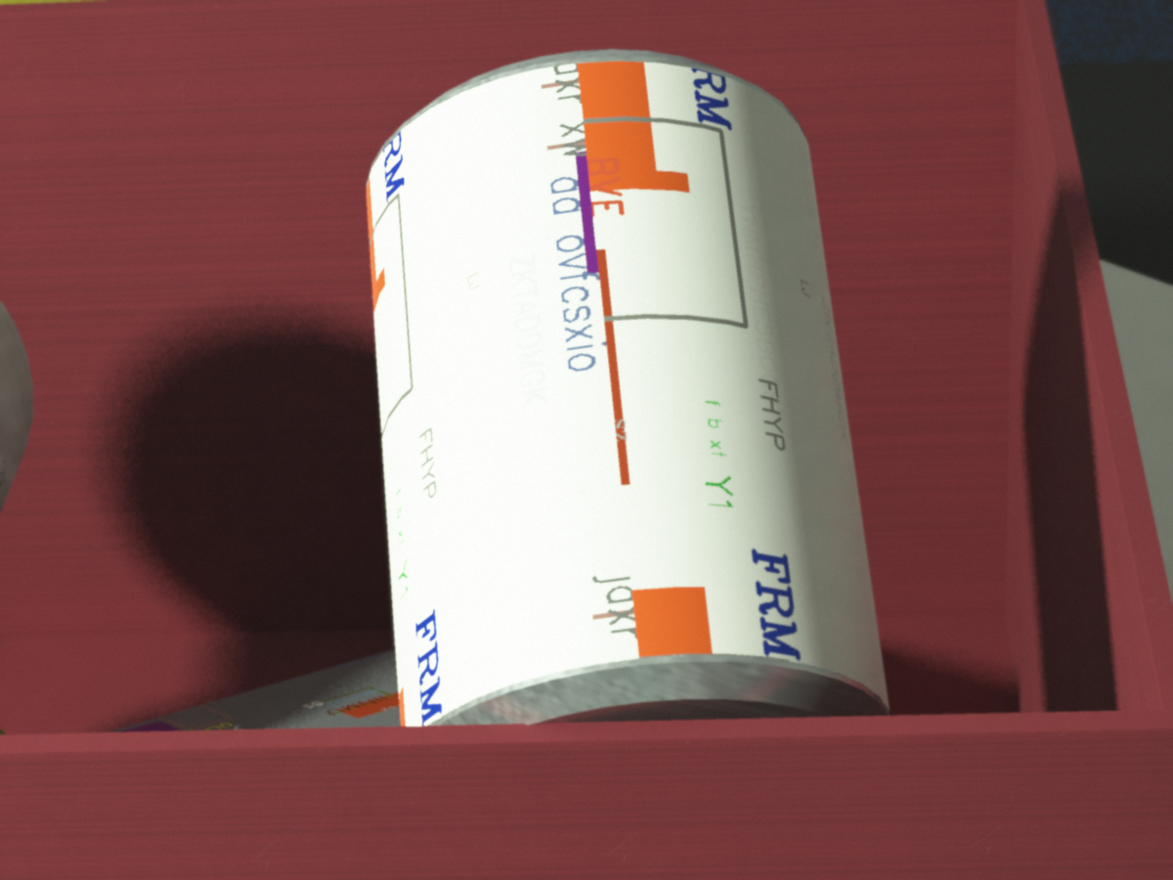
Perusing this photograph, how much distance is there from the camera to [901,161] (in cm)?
65.6

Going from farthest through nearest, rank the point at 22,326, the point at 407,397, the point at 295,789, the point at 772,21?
the point at 22,326 > the point at 772,21 > the point at 407,397 > the point at 295,789

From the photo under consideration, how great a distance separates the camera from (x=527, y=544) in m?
0.432

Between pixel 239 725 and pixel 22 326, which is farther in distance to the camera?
pixel 22 326

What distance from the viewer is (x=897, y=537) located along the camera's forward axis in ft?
2.330

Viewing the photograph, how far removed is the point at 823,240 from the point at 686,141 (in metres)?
0.209

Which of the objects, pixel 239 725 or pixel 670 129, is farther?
pixel 239 725

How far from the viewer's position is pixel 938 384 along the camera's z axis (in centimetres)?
68.7

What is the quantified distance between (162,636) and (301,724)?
17.6 cm

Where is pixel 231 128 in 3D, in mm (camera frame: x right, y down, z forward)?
(-78, -68, 658)

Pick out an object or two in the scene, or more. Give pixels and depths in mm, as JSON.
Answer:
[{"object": "can", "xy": [614, 405], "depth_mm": 438}]

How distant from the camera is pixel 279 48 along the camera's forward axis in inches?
25.49

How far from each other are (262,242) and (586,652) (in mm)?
273

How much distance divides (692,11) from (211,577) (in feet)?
0.620

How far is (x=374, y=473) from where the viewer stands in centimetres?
70.6

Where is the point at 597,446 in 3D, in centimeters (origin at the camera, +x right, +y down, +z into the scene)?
(0.2, 0.1, 43.5)

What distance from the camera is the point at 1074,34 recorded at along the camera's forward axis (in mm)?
2477

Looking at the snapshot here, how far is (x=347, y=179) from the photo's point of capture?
0.664 meters
